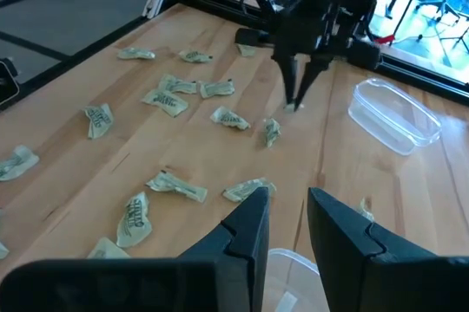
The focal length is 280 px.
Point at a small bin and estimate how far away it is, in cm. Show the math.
Location: (386, 111)
Edges: (354, 89), (430, 143)
Apparent size = √((430 − 354)² + (143 − 89)²) = 93 px
Real size ≈ 14.1 cm
Distance = focal length × real size ÷ apparent size = 280 × 14.1 ÷ 93 = 42.5 cm
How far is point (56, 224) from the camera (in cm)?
25.6
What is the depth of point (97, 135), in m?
0.33
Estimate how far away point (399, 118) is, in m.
0.46
